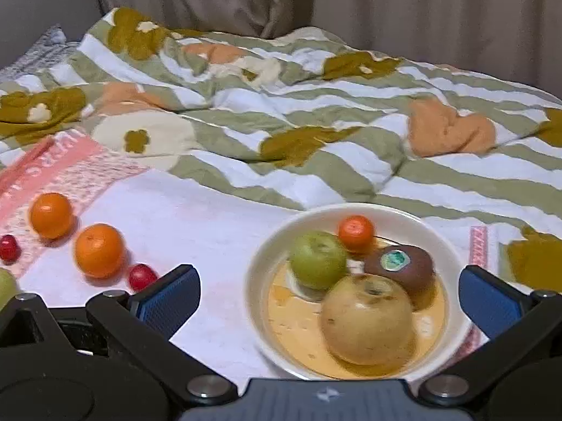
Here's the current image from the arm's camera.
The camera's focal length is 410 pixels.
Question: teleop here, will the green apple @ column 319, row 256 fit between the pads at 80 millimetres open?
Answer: yes

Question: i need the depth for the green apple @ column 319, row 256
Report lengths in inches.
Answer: The depth is 13.2 inches.

